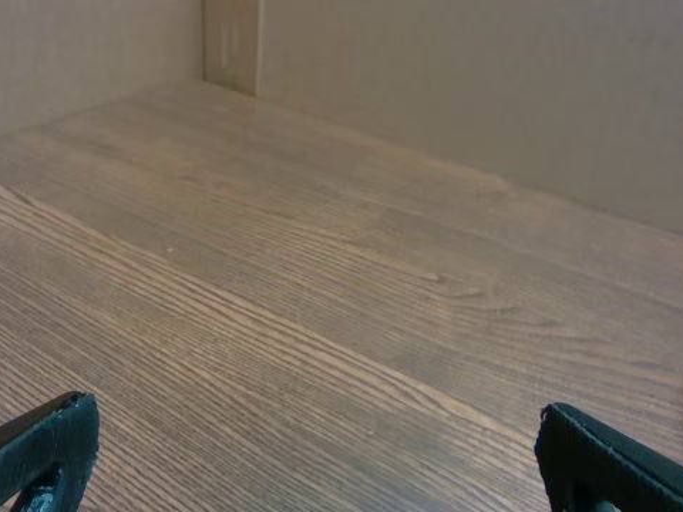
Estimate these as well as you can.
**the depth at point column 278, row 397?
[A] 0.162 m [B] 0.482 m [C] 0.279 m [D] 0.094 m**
[C] 0.279 m

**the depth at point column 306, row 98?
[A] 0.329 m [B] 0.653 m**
[B] 0.653 m

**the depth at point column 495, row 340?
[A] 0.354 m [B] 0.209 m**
[A] 0.354 m

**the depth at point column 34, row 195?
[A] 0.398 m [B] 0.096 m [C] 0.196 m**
[A] 0.398 m

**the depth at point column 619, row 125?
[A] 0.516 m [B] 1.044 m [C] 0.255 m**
[A] 0.516 m

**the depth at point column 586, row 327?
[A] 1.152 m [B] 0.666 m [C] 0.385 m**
[C] 0.385 m

